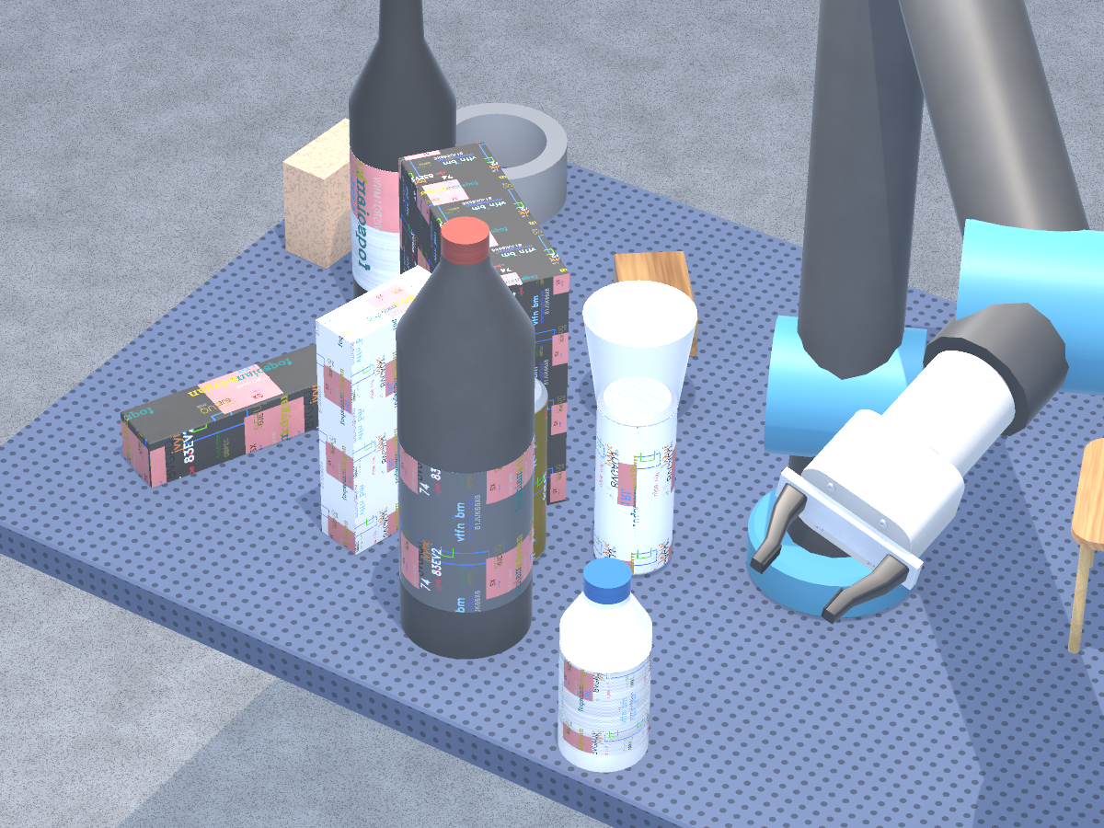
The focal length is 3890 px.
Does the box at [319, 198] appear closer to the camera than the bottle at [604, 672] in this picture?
no
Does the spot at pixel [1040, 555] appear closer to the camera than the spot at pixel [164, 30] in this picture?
yes
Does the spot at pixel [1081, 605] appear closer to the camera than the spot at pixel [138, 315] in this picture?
yes
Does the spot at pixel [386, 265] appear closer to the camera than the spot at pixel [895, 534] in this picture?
no
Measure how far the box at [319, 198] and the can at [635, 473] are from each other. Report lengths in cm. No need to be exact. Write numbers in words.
forty-three centimetres
